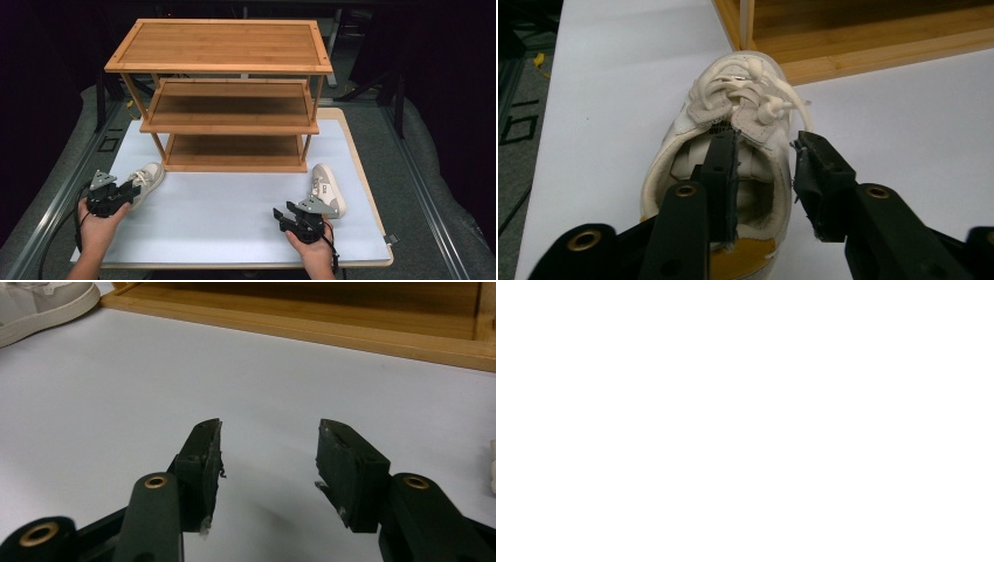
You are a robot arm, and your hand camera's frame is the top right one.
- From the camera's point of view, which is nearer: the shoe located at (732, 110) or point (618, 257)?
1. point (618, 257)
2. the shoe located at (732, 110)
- 1
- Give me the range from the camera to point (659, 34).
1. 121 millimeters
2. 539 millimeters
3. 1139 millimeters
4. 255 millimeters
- 4
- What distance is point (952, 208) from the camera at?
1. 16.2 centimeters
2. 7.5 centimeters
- 1
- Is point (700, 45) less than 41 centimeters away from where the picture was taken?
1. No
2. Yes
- 2
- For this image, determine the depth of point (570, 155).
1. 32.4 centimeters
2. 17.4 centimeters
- 2
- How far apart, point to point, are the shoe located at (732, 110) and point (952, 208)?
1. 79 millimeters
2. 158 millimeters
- 2
